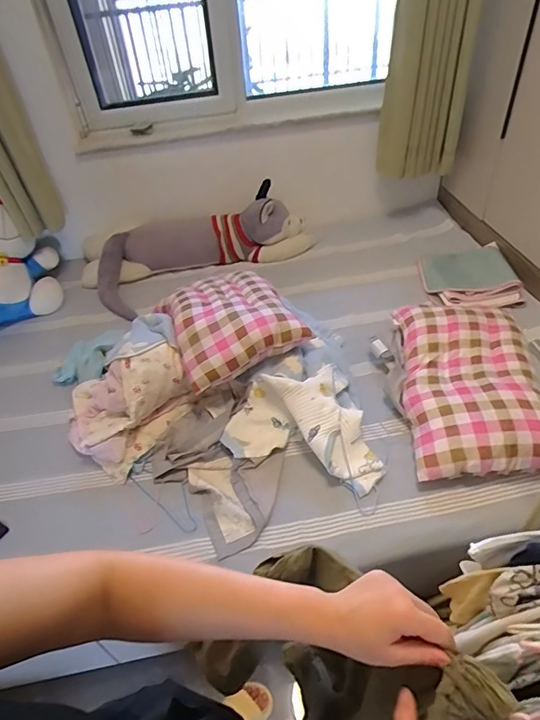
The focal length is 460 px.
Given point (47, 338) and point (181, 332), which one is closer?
point (181, 332)

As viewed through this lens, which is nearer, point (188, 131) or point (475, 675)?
point (475, 675)

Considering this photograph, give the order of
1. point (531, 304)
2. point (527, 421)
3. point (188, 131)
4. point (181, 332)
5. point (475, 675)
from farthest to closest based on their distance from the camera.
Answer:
1. point (188, 131)
2. point (531, 304)
3. point (181, 332)
4. point (527, 421)
5. point (475, 675)

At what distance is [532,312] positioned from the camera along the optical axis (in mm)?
1518

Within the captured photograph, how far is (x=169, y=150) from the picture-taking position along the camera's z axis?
6.037ft

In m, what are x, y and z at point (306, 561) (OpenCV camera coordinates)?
(0.044, 0.244, 0.559)

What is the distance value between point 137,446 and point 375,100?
1.62 meters

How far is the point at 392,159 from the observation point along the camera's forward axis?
1828mm

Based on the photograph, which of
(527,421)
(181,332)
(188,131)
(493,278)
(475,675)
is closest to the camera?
(475,675)

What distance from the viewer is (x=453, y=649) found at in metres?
0.41

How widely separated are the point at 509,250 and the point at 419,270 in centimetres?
32.8

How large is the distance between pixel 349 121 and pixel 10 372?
158.4 cm

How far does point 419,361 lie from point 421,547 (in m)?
0.50

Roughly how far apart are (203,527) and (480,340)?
0.92m

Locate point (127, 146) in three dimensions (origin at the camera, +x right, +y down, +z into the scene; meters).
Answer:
(-0.559, -0.838, 1.809)

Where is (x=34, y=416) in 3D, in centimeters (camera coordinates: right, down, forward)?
(-70.9, 17.1, 138.6)

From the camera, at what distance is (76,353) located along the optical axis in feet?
4.95

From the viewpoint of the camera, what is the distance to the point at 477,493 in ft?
3.65

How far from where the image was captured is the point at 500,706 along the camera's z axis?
14.88 inches

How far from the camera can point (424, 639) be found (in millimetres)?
416

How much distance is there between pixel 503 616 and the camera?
2.478ft

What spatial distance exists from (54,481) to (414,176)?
1.66 metres

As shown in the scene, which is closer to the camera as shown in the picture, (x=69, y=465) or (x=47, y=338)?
(x=69, y=465)
